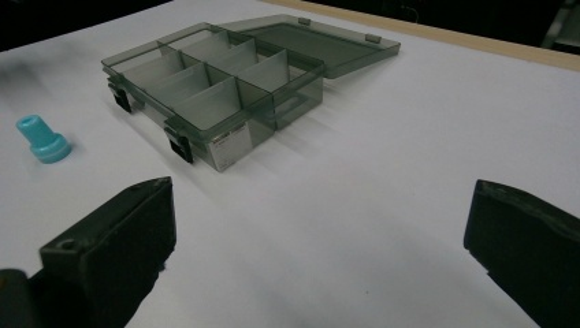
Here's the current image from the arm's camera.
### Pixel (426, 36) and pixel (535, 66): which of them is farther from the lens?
Pixel (426, 36) lies farther out.

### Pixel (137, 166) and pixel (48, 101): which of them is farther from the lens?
Pixel (48, 101) lies farther out.

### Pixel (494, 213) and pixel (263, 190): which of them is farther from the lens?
Pixel (263, 190) lies farther out.

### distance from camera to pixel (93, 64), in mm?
Maybe 405 mm.

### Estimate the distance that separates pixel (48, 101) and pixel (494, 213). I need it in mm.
Somewhere around 433 mm.

